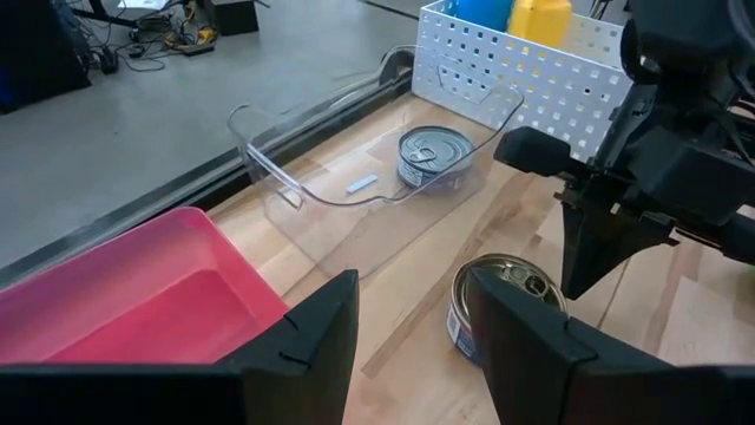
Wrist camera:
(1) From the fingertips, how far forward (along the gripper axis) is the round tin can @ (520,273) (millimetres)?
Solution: 150 mm
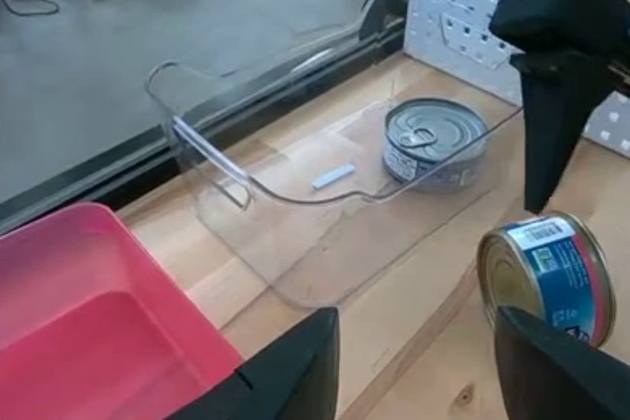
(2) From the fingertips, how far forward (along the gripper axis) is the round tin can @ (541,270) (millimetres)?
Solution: 154 mm
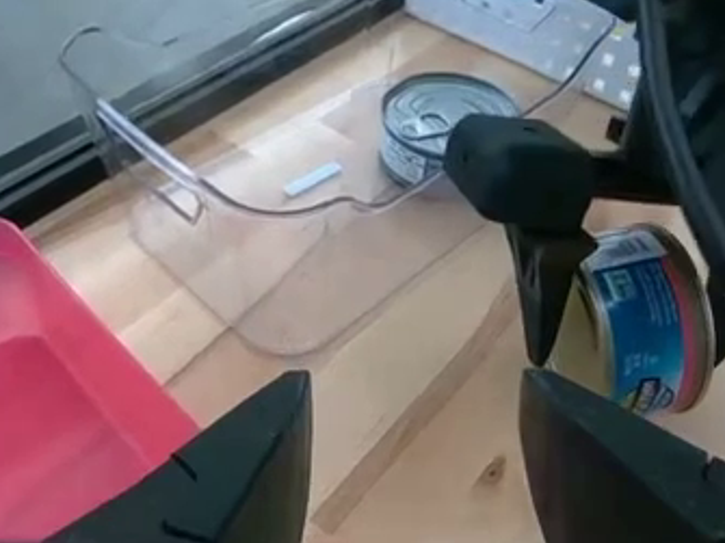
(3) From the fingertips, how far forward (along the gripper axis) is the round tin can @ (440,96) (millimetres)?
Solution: 346 mm
